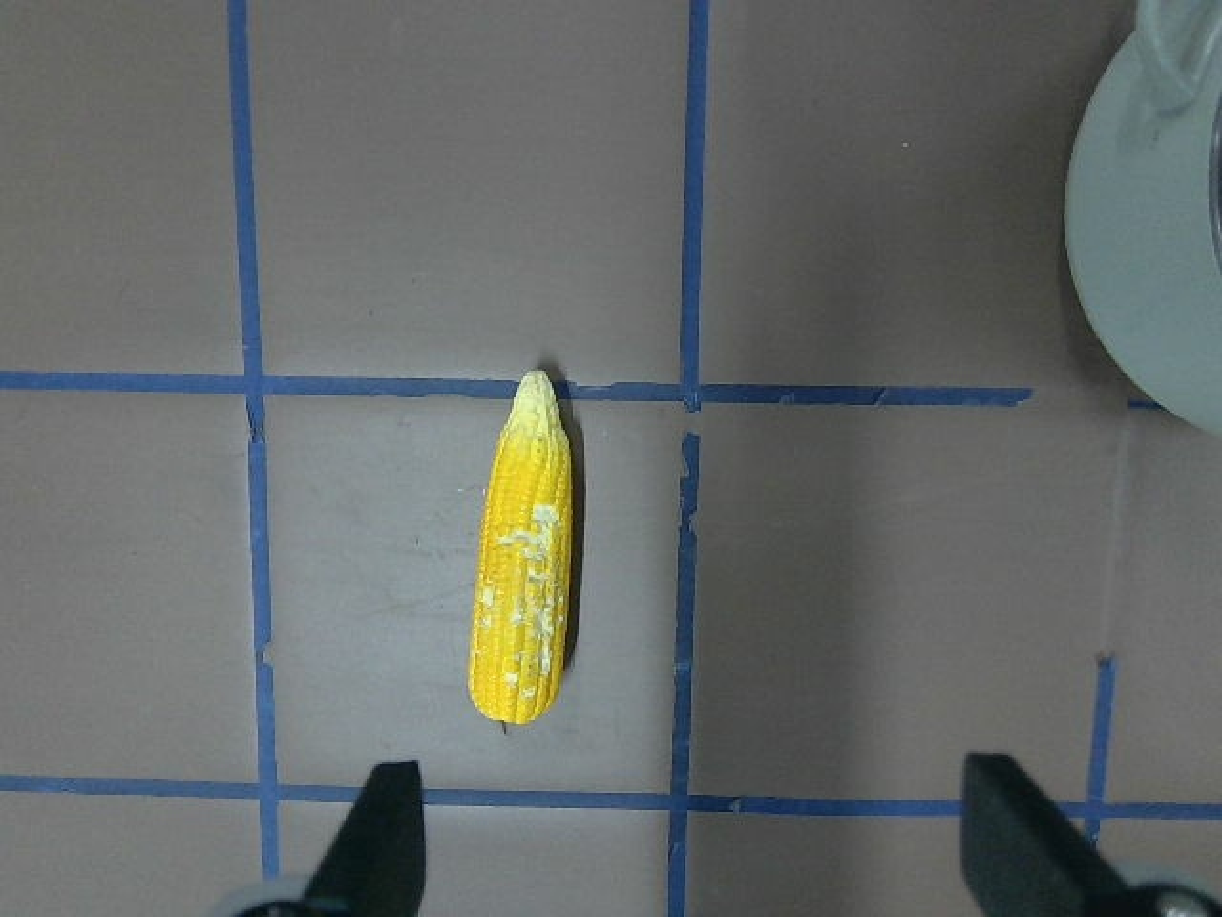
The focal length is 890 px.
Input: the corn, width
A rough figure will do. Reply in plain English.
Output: Around 5 cm, I'd say.
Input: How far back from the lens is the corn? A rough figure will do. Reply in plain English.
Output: 45 cm or so.
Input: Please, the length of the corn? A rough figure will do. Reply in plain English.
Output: My estimate is 18 cm.
